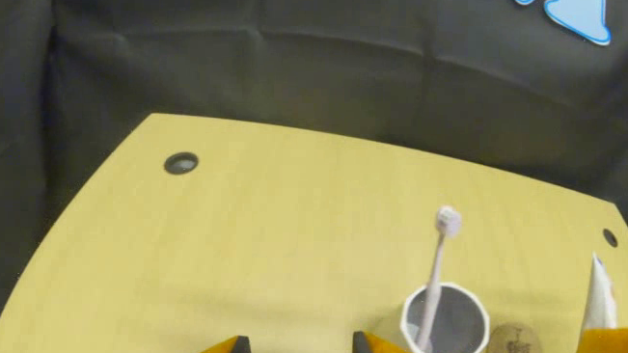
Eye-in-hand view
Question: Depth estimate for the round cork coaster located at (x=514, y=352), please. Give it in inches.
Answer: 10.3 inches

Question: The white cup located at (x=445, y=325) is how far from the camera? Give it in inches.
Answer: 9.6 inches

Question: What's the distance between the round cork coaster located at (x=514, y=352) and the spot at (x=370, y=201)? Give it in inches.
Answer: 12.5 inches

